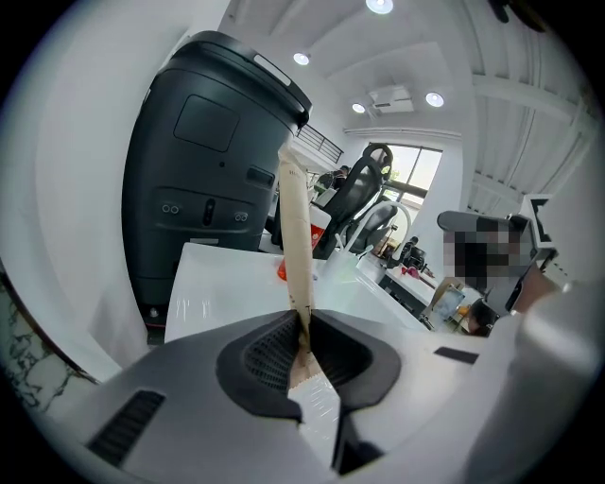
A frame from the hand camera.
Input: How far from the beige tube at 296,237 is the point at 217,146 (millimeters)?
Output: Around 409 millimeters.
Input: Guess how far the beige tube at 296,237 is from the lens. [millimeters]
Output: That's 103 millimeters.
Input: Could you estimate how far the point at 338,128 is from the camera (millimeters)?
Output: The point at 338,128 sits about 5119 millimeters away.
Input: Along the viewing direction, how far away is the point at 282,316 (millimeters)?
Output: The depth is 91 millimeters.
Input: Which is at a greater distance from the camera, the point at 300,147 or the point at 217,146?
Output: I think the point at 300,147.
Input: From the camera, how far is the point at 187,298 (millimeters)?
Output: Close to 198 millimeters.
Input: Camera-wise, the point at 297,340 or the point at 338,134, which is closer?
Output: The nearer one is the point at 297,340.
